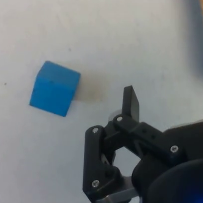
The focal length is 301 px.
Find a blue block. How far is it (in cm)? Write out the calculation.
Position in the image: (54, 88)
Edge pixels: (46, 111), (62, 66)
Size in pixels = √((62 - 46)² + (111 - 66)²) = 48 px
Real size ≈ 6.5 cm
Distance from the camera = focal length × real size / size in pixels = 301 × 6.5 / 48 = 40.8 cm
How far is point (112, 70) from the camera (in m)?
0.43
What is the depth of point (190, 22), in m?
0.39
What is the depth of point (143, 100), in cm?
45.7
